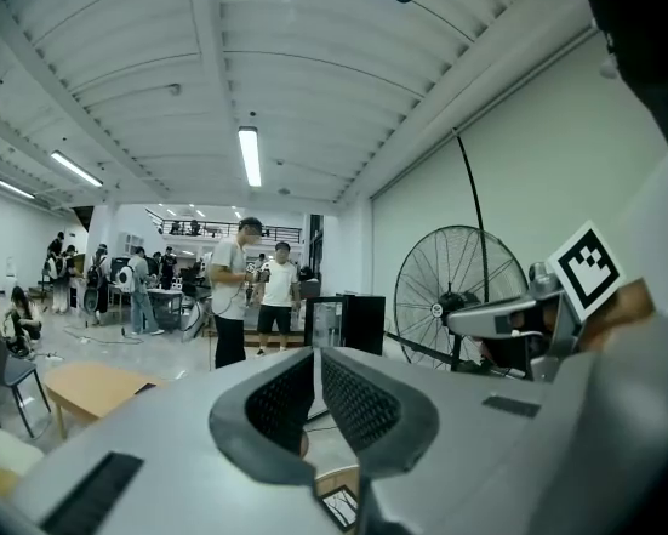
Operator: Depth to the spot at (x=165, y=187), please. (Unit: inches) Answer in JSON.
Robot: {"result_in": 108.6}
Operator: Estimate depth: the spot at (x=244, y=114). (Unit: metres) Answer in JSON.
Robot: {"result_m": 1.486}
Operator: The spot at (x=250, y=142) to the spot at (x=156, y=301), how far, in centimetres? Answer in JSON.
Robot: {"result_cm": 383.1}
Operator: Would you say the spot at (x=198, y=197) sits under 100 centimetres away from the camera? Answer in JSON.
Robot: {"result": false}
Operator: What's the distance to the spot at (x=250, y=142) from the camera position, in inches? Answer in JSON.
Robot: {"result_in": 61.0}
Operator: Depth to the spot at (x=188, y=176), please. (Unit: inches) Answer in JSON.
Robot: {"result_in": 99.4}
